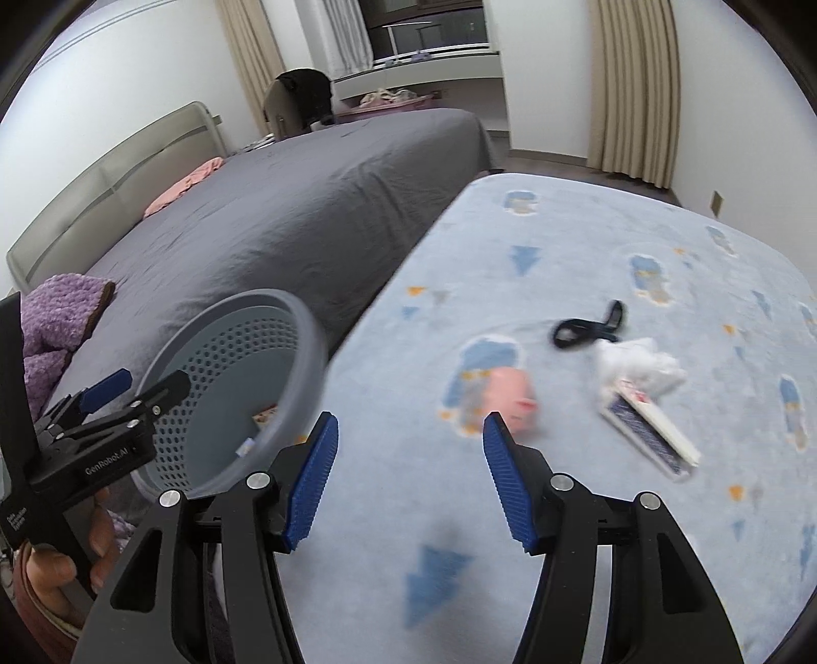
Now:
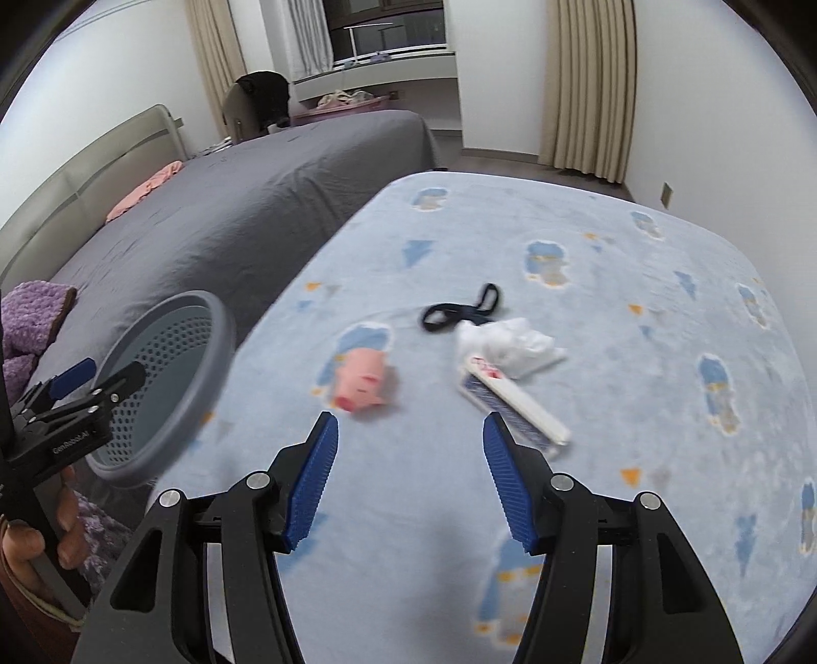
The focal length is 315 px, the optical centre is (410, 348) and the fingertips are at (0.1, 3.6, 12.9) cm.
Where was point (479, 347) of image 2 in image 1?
[625, 369]
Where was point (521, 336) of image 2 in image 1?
[653, 357]
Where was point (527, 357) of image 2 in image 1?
[660, 379]
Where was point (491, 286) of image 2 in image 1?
[617, 303]
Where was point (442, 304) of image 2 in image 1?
[571, 320]
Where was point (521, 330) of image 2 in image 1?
[653, 351]
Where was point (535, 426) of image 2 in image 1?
[674, 450]
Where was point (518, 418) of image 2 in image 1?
[659, 441]
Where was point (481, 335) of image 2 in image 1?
[624, 356]
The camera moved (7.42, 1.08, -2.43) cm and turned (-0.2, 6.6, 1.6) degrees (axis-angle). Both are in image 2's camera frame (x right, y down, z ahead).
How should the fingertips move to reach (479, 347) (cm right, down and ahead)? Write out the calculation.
In image 1: (625, 369)
Lens distortion: too large to triangulate
Estimated depth ≈ 21.0 cm
Right of the camera = (x - centre x) × depth / focal length = (479 - 410) × 21.0 / 315 = 4.6 cm
Down from the camera = (y - centre y) × depth / focal length = (347 - 348) × 21.0 / 315 = -0.1 cm
Offset = (right, down, depth) - fingertips = (4.6, -0.1, 21.0) - (0.1, 3.6, 12.9) = (4.5, -3.7, 8.1) cm
Would closing now pinch that exact spot? no
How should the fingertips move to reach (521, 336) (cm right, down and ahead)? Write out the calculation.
In image 1: (653, 357)
Lens distortion: too large to triangulate
Estimated depth ≈ 21.2 cm
Right of the camera ≈ 7.8 cm
Down from the camera ≈ -0.9 cm
Offset = (right, down, depth) - fingertips = (7.8, -0.9, 21.2) - (0.1, 3.6, 12.9) = (7.7, -4.5, 8.3) cm
Would closing now pinch that exact spot? no
